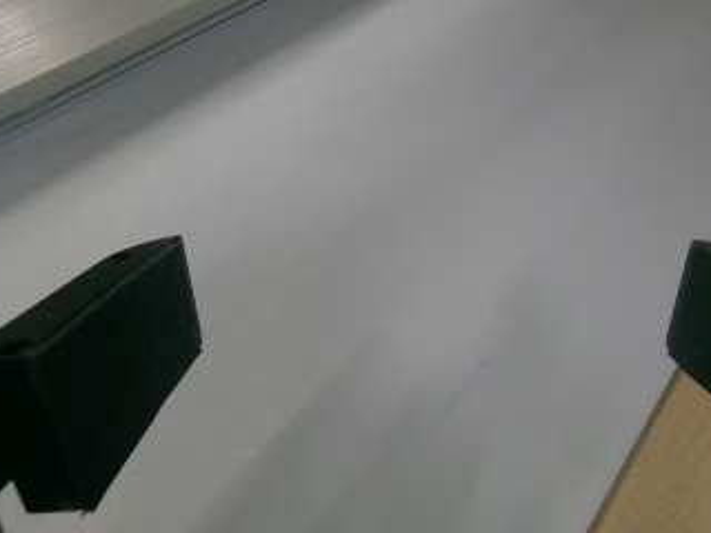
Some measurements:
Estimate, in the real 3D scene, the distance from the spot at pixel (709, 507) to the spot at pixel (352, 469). ~92 mm
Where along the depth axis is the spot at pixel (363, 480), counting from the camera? ~125 mm
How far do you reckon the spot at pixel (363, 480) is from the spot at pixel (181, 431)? ~51 mm
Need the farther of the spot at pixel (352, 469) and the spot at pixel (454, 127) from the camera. the spot at pixel (454, 127)
